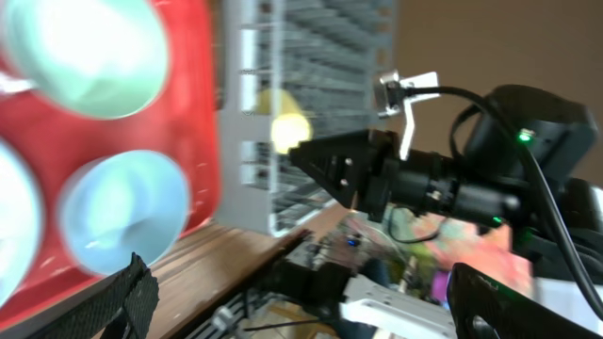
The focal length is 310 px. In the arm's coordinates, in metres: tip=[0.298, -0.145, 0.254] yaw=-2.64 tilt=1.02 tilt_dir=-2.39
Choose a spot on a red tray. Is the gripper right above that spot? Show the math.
Red tray: at (59, 140)
Where the gripper would land: (16, 169)
Gap right in the picture ~ 0.036 m
Gap up in the picture ~ 0.016 m
Picture right, in the arm's axes = (cos(yaw), sin(yaw)) = (cos(-2.64), sin(-2.64)) = (-0.877, -0.481)
Picture up, in the arm's axes = (-sin(yaw), cos(yaw)) = (0.481, -0.877)
Move = gap right * picture right + gap up * picture up = 0.036 * (-0.877, -0.481) + 0.016 * (0.481, -0.877) = (-0.024, -0.031) m
New position = tip + move = (0.298, -0.145) + (-0.024, -0.031) = (0.274, -0.176) m
Distance to move = sqrt((-0.024)**2 + (-0.031)**2) = 0.039 m
Lined up (within 0.02 m)? 0.039 >= 0.02, so no
